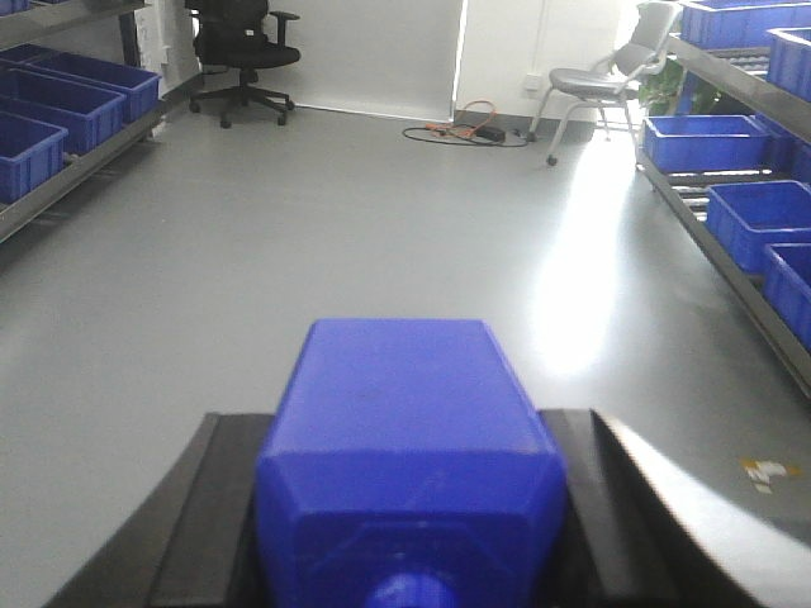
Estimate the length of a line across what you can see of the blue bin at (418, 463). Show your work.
True size ≈ 3.9 cm
Opposite edges: (257, 463), (563, 463)
Size in pixels = 563 − 257 = 306 px
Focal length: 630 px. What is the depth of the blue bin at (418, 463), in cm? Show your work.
Distance from the camera = focal length × true size / size in pixels = 630 × 3.9 / 306 = 8.0 cm
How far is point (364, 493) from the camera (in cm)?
7.4
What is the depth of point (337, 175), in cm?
303.8
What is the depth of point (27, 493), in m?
1.329
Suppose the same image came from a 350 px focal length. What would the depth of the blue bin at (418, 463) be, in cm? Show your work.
Distance from the camera = focal length × true size / size in pixels = 350 × 3.9 / 306 = 4.5 cm
